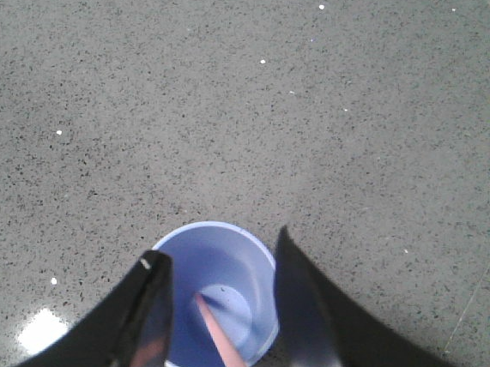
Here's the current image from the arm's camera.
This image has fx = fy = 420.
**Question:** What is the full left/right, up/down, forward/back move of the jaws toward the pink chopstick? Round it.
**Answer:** 0.01 meters right, 0.05 meters down and 0.02 meters forward in the gripper frame.

